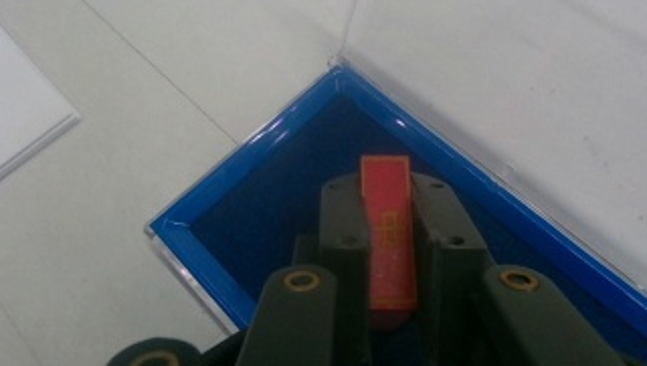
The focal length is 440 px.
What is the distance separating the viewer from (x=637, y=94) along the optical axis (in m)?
0.16

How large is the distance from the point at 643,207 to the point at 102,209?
183 millimetres

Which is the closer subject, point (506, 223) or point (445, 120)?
point (506, 223)

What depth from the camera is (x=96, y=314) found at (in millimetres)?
141

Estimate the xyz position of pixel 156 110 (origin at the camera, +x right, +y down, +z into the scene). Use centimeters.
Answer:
(-6.3, -2.8, 17.0)

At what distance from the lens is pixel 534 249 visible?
0.400ft

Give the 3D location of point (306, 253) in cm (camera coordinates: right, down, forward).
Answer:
(-0.3, 1.3, 8.3)

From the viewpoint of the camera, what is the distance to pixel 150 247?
148 mm

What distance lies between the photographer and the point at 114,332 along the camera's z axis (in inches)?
5.43

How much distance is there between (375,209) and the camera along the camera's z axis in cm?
9.6

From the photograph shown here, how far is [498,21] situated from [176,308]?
0.526 ft

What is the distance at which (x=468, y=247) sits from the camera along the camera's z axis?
74 millimetres

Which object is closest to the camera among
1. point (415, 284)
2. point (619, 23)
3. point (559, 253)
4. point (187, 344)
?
point (187, 344)

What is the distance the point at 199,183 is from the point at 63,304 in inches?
2.36

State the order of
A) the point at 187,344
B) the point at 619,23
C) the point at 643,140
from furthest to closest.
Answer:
the point at 619,23 → the point at 643,140 → the point at 187,344

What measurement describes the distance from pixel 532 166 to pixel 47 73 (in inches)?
7.49

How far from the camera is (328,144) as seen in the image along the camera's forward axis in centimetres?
14.1

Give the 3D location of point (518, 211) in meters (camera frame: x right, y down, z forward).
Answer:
(0.056, 0.008, 0.123)

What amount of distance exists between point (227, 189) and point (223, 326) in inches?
1.66

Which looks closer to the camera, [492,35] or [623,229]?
[623,229]

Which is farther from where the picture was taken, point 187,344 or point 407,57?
point 407,57

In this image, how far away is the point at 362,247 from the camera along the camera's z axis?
0.08 m

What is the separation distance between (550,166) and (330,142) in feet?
0.25
